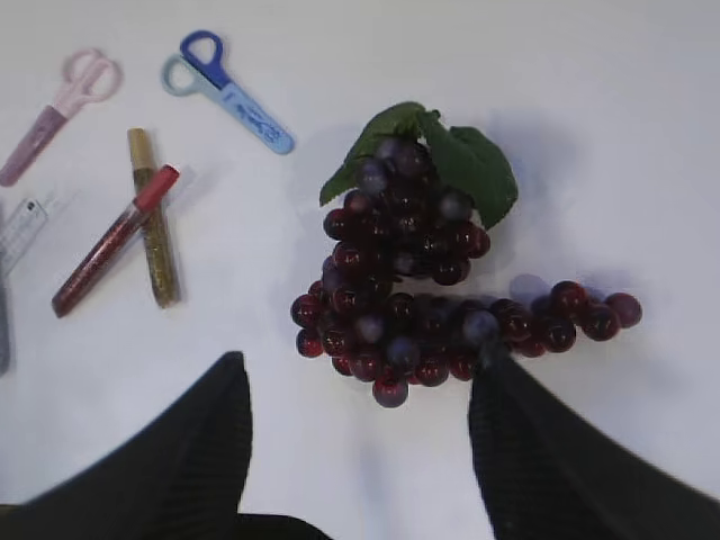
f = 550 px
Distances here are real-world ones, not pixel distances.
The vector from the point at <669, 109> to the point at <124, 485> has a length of 345 mm.
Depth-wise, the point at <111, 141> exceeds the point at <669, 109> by 82 mm.
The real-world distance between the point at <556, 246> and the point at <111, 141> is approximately 316 mm.
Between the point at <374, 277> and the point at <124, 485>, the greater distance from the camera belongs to the point at <374, 277>.
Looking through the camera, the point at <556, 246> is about 320 mm away.
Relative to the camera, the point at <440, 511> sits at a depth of 305 mm.
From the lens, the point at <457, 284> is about 327 mm away.
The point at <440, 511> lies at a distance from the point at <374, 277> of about 135 mm.
